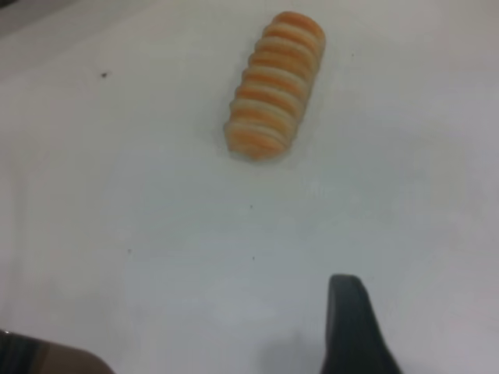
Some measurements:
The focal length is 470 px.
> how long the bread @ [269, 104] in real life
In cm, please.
14 centimeters
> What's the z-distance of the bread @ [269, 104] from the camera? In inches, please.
16 inches
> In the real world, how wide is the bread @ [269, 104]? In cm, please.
6 centimeters
